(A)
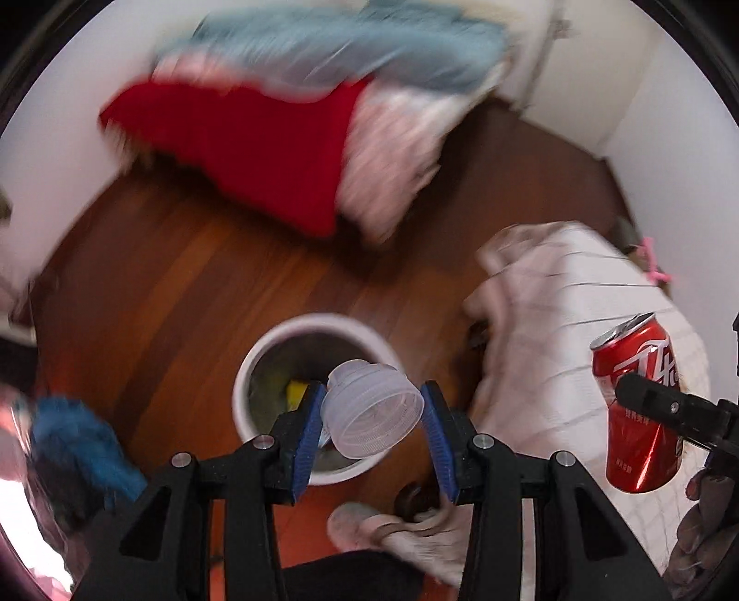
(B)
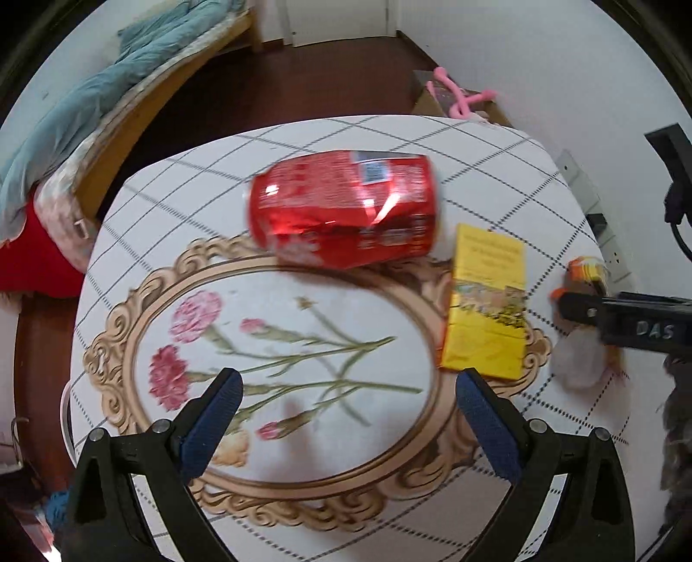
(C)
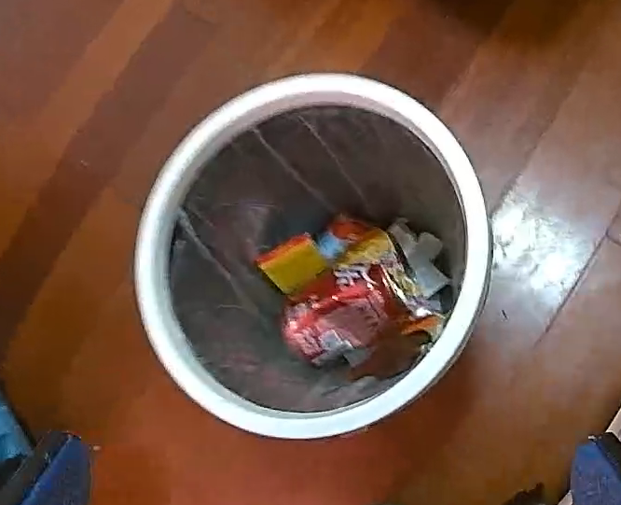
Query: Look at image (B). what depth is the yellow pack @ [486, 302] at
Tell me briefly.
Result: It's roughly 6.0 in from the lens.
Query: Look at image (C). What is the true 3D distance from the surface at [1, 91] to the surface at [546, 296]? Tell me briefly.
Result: It's about 39.5 in.
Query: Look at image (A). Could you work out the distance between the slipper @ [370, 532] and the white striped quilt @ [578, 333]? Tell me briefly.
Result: Approximately 15.2 in.
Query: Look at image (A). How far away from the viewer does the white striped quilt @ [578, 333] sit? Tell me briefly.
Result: 11.2 in or so.
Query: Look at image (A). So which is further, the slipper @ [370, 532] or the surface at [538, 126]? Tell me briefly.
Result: It would be the surface at [538, 126].
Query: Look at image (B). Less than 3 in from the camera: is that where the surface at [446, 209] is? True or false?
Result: false
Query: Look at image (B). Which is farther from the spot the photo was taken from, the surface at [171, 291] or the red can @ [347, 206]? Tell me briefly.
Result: Farther: the surface at [171, 291]
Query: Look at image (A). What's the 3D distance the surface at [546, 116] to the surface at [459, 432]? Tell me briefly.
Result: Best guess: 102.2 in.
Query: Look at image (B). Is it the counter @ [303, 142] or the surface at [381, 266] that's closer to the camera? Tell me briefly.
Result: Going with the surface at [381, 266].
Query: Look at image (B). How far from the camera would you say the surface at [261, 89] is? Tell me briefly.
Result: Looks like 41.9 in.
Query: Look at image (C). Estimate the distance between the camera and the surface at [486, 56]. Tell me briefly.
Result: It's about 26.0 in away.
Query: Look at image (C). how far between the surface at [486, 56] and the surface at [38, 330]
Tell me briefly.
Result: It comes to 28.7 in.
